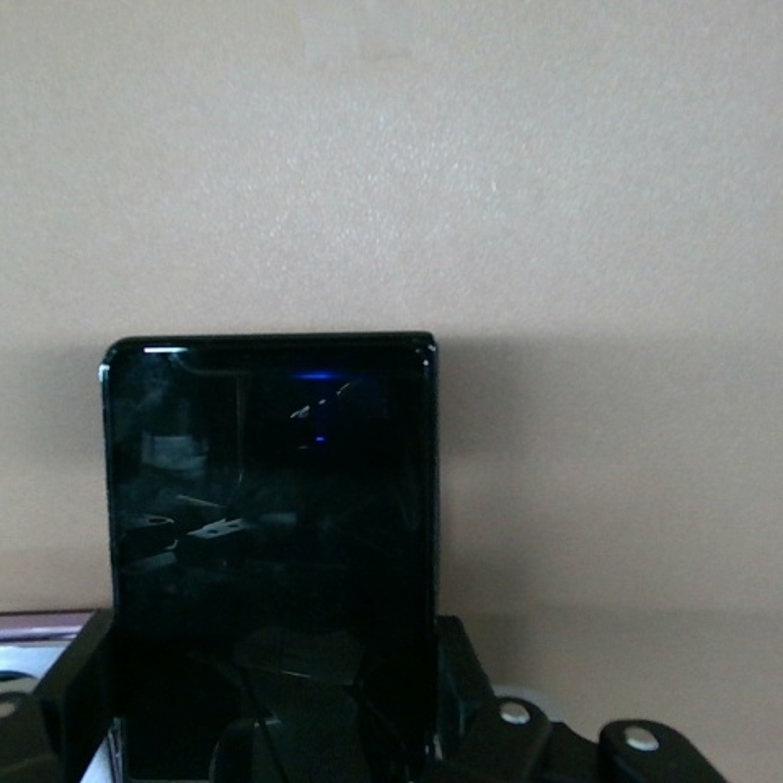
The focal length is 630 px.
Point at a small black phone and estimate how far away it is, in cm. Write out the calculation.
Location: (273, 460)
Edges: (111, 557), (436, 557)
Size in pixels = 436 - 111 = 325 px
Real size ≈ 7.0 cm
Depth = focal length * real size / size in pixels = 630 * 7.0 / 325 = 13.6 cm
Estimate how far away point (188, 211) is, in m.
0.149
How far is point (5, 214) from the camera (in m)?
0.153
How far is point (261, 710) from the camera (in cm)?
13.7
